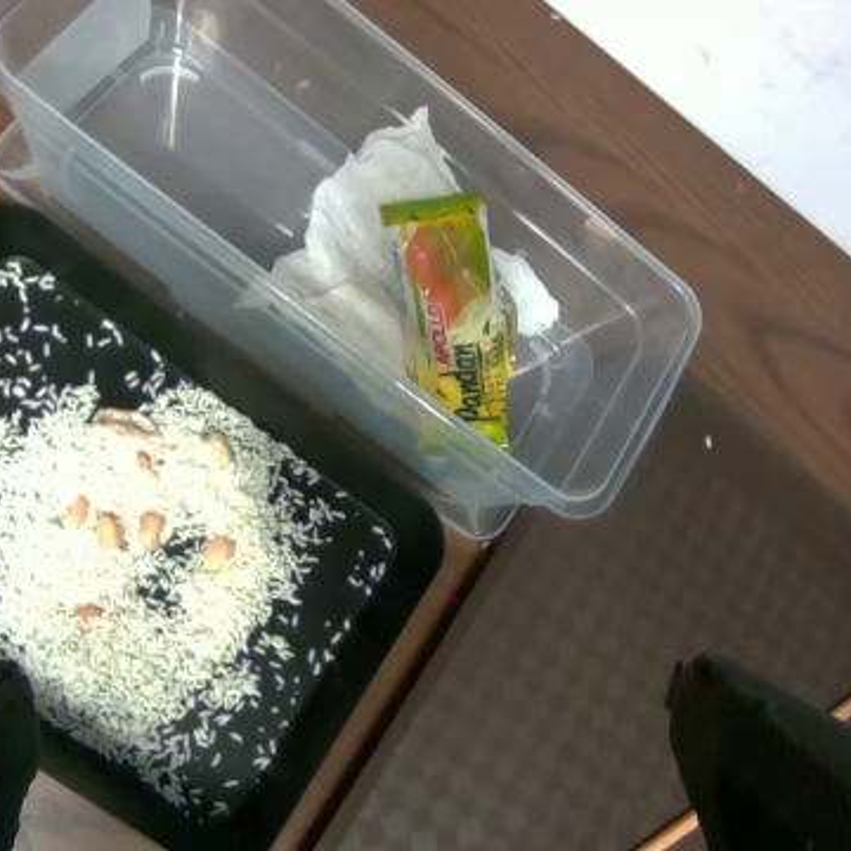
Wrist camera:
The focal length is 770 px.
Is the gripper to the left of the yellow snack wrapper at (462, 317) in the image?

Yep.

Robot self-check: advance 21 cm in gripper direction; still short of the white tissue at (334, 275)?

Yep.

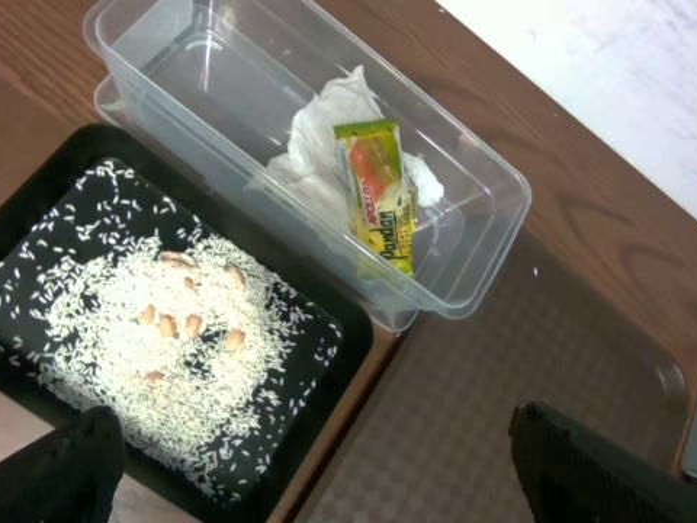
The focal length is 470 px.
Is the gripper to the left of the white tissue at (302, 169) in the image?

Nope.

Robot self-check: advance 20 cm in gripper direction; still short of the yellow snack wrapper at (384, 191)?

Yep.

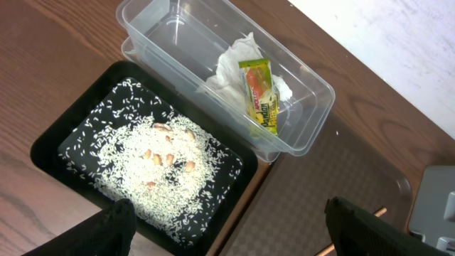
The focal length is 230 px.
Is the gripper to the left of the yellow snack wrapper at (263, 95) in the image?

Yep.

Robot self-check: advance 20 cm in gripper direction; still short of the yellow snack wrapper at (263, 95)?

Yep.

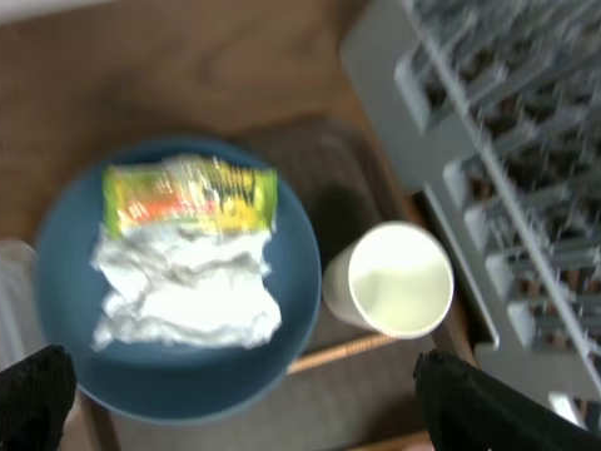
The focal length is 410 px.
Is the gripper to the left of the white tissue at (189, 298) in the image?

Nope.

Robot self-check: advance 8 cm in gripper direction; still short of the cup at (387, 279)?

Yep.

